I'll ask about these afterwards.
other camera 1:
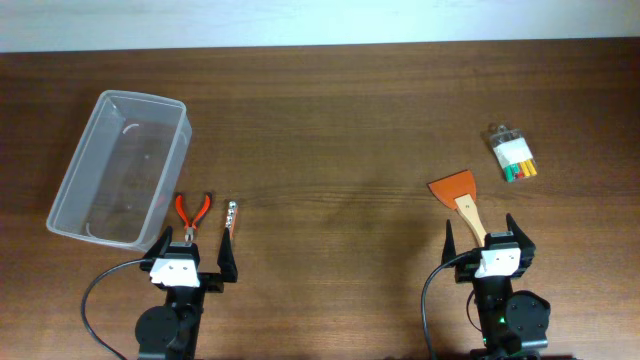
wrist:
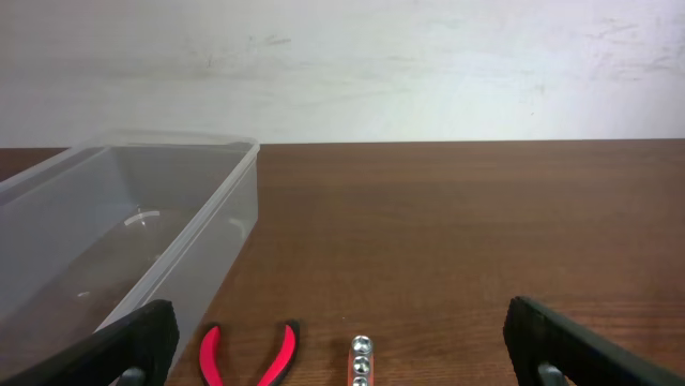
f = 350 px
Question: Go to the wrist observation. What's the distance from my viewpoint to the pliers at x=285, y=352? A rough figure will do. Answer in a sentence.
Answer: From where the picture was taken, the pliers at x=285, y=352 are about 26 centimetres away.

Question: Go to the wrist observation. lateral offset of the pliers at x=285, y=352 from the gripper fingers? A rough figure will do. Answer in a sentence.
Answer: Measured sideways from the fingers, the position of the pliers at x=285, y=352 is 4 centimetres to the left.

